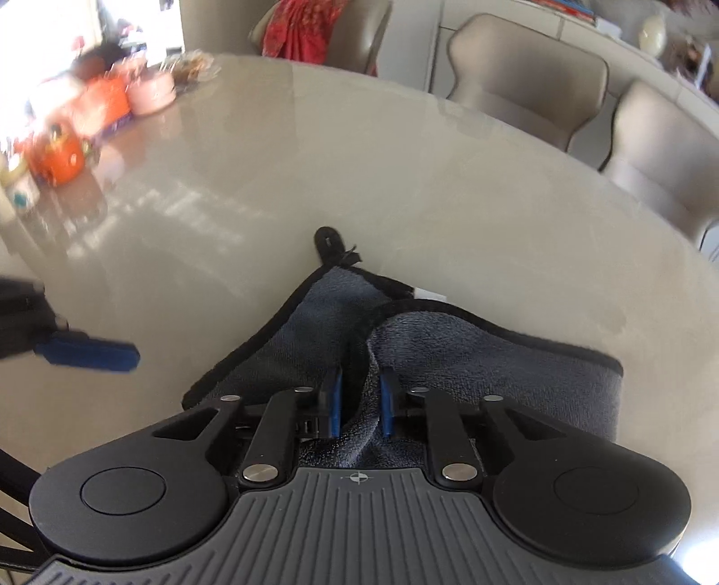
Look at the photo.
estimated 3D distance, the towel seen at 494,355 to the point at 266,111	405 mm
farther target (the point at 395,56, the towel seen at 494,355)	the point at 395,56
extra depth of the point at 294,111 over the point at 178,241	142 mm
